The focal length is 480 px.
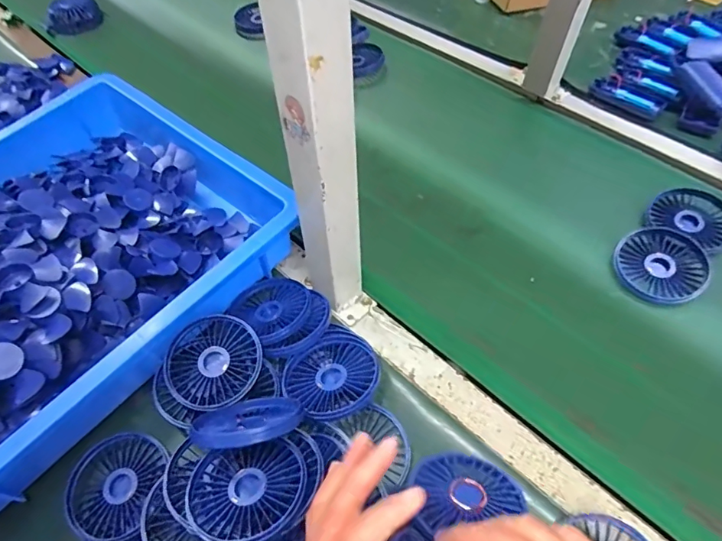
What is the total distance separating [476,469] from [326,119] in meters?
0.293

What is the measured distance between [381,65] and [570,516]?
0.627 metres

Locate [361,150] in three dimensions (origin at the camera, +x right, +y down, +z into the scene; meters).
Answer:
(-0.001, -0.161, 0.661)

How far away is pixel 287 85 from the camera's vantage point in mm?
312

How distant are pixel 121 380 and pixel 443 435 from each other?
11.41 inches

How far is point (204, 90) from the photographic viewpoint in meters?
1.225

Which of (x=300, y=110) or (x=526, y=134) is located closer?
(x=300, y=110)

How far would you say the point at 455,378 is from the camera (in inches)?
18.08

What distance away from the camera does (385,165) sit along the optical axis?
2.113 feet

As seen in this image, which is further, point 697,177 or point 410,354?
point 697,177

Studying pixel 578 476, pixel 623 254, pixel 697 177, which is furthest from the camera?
pixel 697 177

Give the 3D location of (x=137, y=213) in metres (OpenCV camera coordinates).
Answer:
(-0.247, -0.062, 0.524)

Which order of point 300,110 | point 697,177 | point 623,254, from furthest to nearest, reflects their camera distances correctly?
1. point 697,177
2. point 623,254
3. point 300,110

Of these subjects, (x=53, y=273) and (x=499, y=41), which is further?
(x=499, y=41)

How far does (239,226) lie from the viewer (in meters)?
0.545

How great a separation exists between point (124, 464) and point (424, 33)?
0.720 metres

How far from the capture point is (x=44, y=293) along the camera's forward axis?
39.4cm

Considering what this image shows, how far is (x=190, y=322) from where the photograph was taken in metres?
0.441

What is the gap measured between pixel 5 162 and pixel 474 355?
592 millimetres

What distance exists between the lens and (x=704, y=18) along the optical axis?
77.6 cm

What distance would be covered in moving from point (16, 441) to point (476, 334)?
0.446 metres

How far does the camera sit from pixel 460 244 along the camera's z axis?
0.533 metres

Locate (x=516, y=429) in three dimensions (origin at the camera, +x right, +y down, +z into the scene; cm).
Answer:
(13.6, 14.1, 42.9)
